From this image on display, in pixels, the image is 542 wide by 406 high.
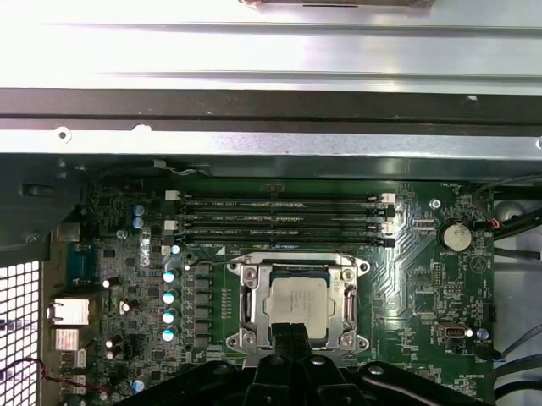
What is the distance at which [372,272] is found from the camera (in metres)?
0.243

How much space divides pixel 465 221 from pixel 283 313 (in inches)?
5.71

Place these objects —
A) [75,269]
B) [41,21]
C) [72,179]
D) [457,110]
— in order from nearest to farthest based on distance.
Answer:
[457,110]
[72,179]
[75,269]
[41,21]

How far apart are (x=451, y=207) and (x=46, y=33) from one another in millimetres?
344

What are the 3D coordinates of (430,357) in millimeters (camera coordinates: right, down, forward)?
(117, 110, 242)

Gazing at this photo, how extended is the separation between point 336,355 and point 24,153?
222 millimetres

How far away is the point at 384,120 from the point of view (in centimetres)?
9.4

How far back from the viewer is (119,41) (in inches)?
10.57

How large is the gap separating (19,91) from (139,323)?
19.0 cm

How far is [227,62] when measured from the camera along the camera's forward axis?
0.270 m

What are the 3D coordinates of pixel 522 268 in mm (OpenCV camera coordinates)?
(196, 48, 258)

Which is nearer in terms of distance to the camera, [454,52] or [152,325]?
[152,325]

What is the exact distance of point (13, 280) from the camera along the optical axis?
0.185 meters

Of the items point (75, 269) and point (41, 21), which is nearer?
point (75, 269)

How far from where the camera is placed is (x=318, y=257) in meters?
0.241

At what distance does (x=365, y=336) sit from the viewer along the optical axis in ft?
0.794

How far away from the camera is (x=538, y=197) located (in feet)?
0.848

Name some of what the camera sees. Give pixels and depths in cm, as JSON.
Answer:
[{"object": "cpu", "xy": [301, 303], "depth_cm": 23.4}]
